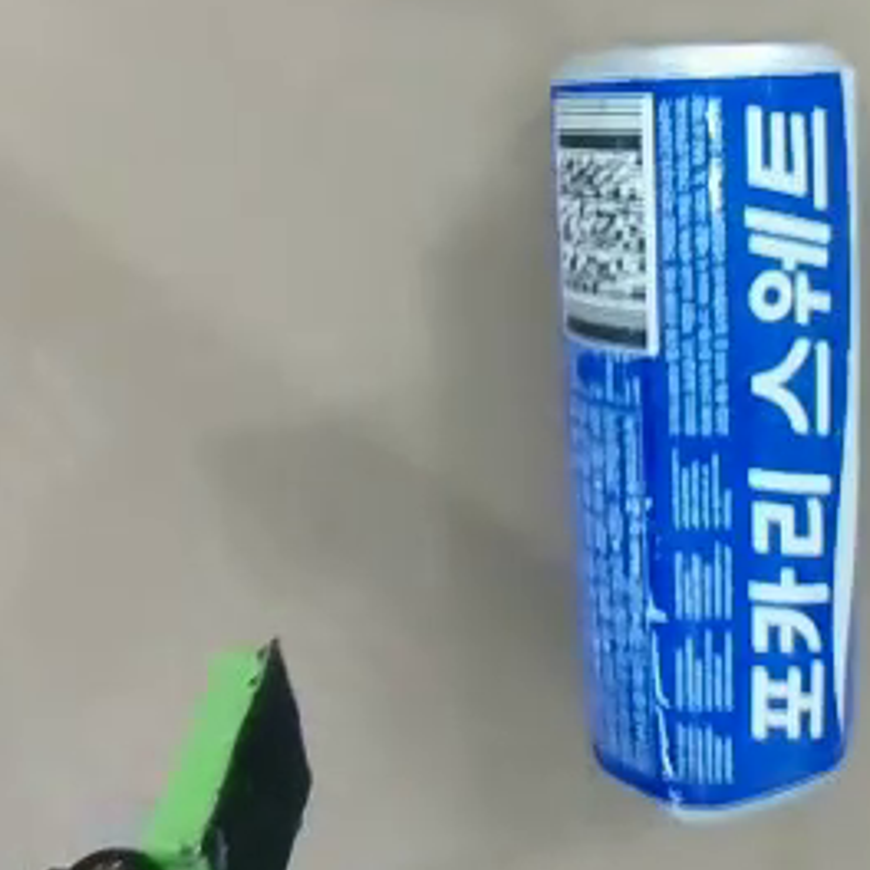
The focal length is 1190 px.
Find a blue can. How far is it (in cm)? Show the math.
Pixel: (706, 426)
Opposite edges: (567, 433), (857, 426)
Size in the image = √((857 - 567)² + (433 - 426)²) = 290 px
Actual size ≈ 4.9 cm
Distance = focal length × actual size / size in the image = 1190 × 4.9 / 290 = 20.1 cm
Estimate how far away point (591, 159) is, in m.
0.18
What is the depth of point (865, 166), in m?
0.23
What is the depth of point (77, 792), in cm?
26.0
